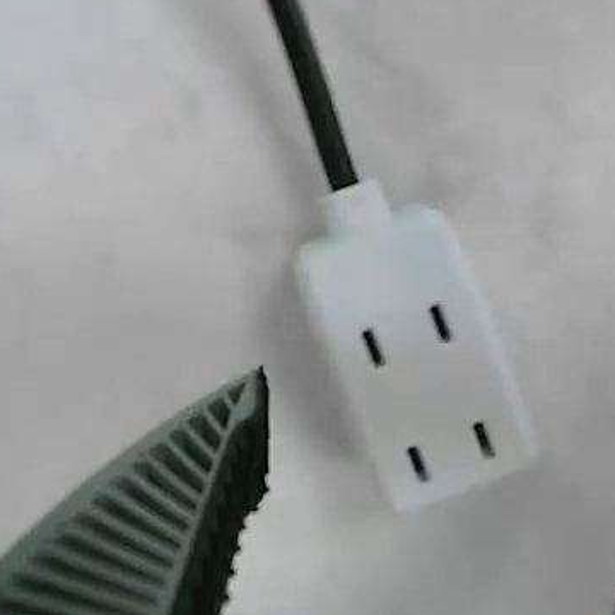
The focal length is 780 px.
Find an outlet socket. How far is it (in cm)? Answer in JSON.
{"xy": [414, 359], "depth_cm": 13.5}
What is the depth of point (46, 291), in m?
0.14
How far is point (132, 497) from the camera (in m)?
0.10
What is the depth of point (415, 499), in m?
0.14
